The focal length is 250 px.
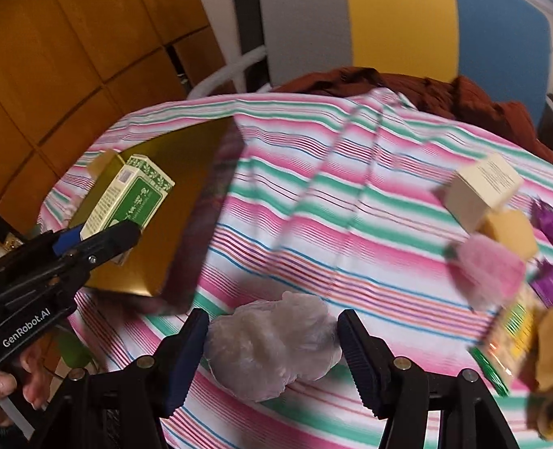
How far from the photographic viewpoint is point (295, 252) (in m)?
0.227

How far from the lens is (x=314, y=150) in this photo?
0.327m

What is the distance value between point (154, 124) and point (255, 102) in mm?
297

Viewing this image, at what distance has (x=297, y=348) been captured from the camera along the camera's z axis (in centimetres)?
10.0

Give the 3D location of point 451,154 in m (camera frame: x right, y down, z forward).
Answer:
(0.237, -0.100, 0.271)

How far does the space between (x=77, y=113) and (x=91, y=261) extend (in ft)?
3.254

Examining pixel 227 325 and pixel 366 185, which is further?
pixel 366 185

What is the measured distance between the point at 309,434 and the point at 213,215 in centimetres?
23.0

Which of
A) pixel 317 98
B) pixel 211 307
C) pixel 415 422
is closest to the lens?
pixel 415 422

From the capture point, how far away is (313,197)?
0.260 metres

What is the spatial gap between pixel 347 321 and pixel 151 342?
203 mm

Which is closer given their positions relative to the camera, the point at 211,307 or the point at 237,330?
the point at 237,330

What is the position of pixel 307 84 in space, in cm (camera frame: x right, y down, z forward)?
(8.3, -37.5, 58.8)

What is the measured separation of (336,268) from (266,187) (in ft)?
0.422

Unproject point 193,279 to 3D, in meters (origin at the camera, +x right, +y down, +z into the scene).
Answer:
(-0.080, 0.052, 0.227)

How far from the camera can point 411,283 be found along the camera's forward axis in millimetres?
191

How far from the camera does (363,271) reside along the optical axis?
0.207 m

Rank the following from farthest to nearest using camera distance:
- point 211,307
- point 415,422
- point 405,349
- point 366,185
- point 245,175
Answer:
point 245,175 > point 366,185 > point 211,307 > point 405,349 > point 415,422

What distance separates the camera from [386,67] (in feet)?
2.220

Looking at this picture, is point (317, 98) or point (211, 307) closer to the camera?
point (211, 307)

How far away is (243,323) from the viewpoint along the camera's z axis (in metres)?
0.106

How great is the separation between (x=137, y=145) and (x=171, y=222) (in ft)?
0.864

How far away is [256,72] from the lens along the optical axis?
101.5 centimetres
